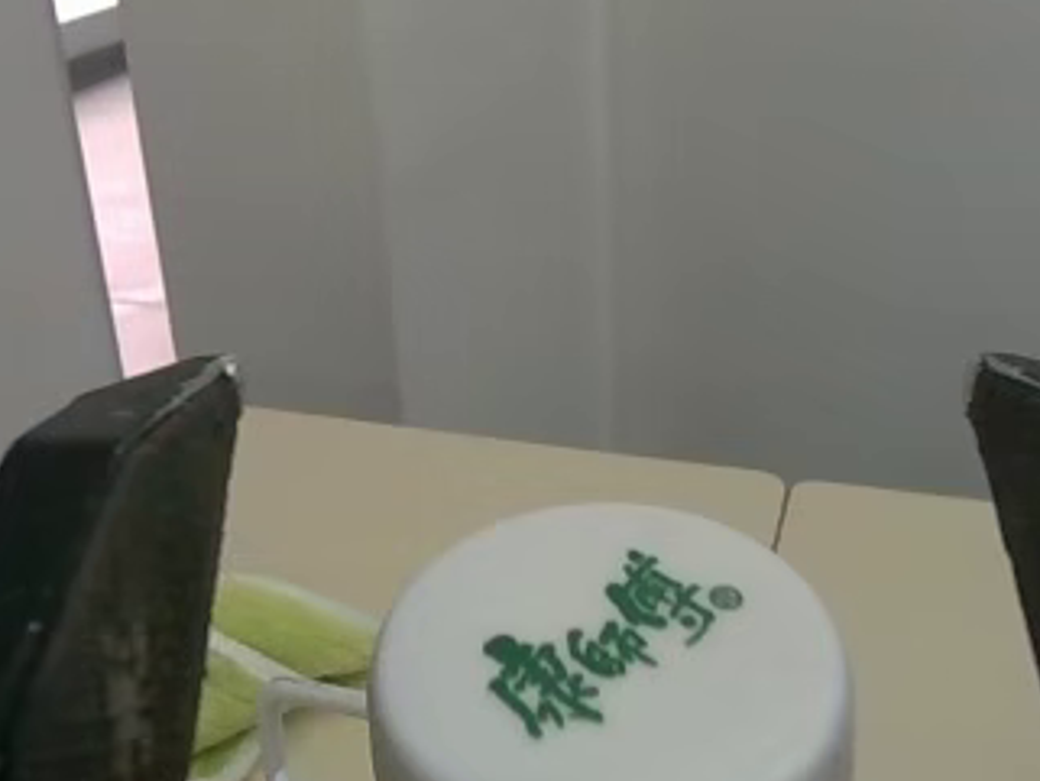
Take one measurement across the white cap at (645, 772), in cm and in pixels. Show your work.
Physical size ~ 2.7 cm
Opposite edges: (377, 772), (850, 772)
Apparent size = 850 - 377 = 473 px
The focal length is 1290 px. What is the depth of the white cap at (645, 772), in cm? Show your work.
Distance = focal length * physical size / apparent size = 1290 * 2.7 / 473 = 7.4 cm
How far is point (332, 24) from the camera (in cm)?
78.0
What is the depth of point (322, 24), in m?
0.782
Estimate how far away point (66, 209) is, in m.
0.802
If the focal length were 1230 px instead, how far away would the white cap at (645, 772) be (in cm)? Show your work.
Distance = focal length * physical size / apparent size = 1230 * 2.7 / 473 = 7.0 cm
